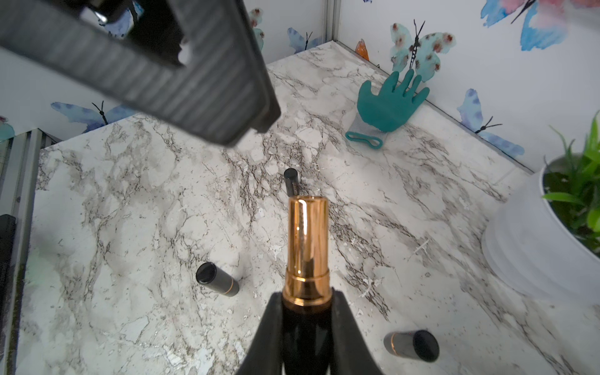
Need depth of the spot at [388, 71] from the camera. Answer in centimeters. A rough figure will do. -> 53 cm.
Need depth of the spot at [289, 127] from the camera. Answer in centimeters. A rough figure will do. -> 41 cm.
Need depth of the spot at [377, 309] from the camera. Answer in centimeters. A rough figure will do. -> 25 cm.
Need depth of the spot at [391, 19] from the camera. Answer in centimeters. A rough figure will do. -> 47 cm.
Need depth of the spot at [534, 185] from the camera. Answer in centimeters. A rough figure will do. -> 20 cm.
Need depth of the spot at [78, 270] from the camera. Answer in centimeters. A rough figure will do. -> 28 cm.
